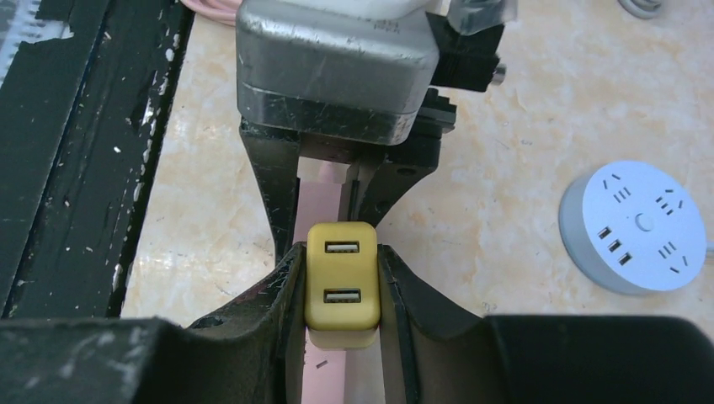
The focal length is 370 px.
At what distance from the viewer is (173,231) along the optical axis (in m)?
0.269

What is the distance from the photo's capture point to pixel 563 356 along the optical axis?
1.28 inches

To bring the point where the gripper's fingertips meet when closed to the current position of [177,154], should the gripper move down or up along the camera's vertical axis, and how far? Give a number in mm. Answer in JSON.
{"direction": "up", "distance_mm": 60}

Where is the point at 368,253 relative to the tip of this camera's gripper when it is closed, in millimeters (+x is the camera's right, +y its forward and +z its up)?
(8, -20, 3)

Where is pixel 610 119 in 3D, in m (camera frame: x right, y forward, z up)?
(0.247, 0.351, 0.083)

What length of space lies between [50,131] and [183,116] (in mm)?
95

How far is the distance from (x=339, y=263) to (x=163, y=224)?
0.199 meters

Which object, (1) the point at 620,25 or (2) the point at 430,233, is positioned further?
(1) the point at 620,25

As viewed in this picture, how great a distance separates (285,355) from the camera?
77mm

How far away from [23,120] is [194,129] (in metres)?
0.123

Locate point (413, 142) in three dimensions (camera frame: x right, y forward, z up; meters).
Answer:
(0.021, 0.137, 0.023)

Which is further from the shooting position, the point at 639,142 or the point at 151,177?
the point at 639,142

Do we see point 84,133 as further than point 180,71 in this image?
No

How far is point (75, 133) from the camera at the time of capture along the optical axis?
0.278 metres

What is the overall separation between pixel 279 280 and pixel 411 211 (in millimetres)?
205

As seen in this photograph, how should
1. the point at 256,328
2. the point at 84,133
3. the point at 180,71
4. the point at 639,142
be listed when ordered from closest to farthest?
the point at 256,328, the point at 84,133, the point at 180,71, the point at 639,142

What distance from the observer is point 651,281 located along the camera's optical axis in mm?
273

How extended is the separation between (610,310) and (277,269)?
0.981 feet

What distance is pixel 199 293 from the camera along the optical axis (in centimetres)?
25.8

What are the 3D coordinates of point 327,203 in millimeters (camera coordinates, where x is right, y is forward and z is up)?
(-23, 273, 1)

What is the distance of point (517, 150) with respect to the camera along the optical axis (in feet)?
1.074

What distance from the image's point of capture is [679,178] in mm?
341

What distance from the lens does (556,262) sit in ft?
0.982

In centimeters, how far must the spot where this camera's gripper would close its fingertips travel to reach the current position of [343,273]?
2.4

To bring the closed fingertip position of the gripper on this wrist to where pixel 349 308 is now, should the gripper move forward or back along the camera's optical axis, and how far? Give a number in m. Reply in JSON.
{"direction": "back", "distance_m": 0.028}

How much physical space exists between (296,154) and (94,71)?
265 mm

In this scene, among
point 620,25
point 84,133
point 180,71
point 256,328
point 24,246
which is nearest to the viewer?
point 256,328
